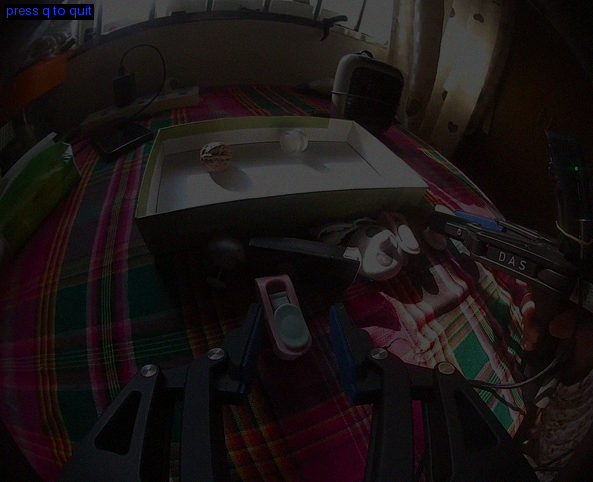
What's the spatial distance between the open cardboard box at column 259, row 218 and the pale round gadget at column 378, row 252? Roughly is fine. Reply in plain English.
Straight-line distance, the open cardboard box at column 259, row 218 to the pale round gadget at column 378, row 252: 3 in.
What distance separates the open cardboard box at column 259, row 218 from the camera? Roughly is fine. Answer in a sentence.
From the lens, the open cardboard box at column 259, row 218 is about 6 in away.
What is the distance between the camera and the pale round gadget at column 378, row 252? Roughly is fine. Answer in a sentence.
Looking through the camera, the pale round gadget at column 378, row 252 is about 6 in away.
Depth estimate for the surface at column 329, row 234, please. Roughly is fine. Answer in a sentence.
The estimated depth of the surface at column 329, row 234 from the camera is 6 in.
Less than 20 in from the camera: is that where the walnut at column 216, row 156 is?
yes
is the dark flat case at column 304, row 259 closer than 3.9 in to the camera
no
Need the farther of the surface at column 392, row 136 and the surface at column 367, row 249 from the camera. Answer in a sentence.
Of the pair the surface at column 392, row 136 and the surface at column 367, row 249, the one farther out is the surface at column 392, row 136.
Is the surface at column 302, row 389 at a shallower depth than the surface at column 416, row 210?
yes
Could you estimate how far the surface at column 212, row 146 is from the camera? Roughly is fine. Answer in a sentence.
Along the camera's viewing axis, the surface at column 212, row 146 is 7 in out.
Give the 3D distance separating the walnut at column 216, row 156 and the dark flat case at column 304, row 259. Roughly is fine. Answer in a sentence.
The direct distance between the walnut at column 216, row 156 and the dark flat case at column 304, row 259 works out to 5 in.
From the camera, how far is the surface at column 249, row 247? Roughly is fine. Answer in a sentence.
Measured from the camera, the surface at column 249, row 247 is 5 in away.
